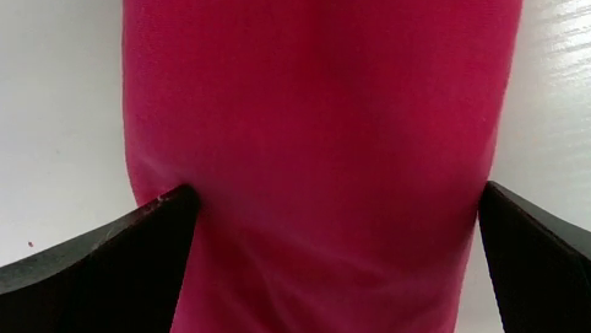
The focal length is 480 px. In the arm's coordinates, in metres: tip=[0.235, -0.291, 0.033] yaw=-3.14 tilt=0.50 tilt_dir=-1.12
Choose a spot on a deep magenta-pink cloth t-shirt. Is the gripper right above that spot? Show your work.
Deep magenta-pink cloth t-shirt: at (321, 94)
Where the gripper would land: (332, 193)
Error right in the picture ≈ 0.003 m
Error up in the picture ≈ 0.041 m
Picture right, in the arm's axes = (cos(yaw), sin(yaw)) = (cos(-3.14), sin(-3.14)) = (-1.000, -0.002)
Picture up, in the arm's axes = (-sin(yaw), cos(yaw)) = (0.002, -1.000)
Move = error right · picture right + error up · picture up = 0.003 · (-1.000, -0.002) + 0.041 · (0.002, -1.000) = (-0.003, -0.041) m
Target = tip + move = (0.235, -0.291) + (-0.003, -0.041) = (0.232, -0.332) m
Distance to move = √((-0.003)² + (-0.041)²) = 0.041 m
Lined up (within 0.02 m)? 0.041 ≥ 0.02, so no
